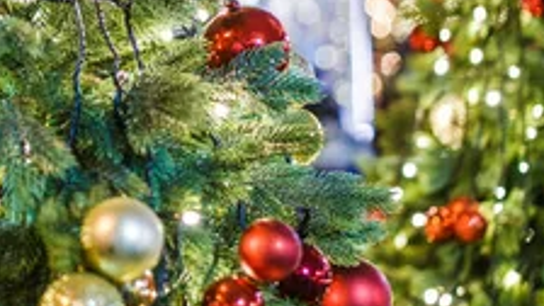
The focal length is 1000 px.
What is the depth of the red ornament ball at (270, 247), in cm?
154.4
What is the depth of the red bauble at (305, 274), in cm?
179.3
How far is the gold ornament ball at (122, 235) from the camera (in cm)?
142.9
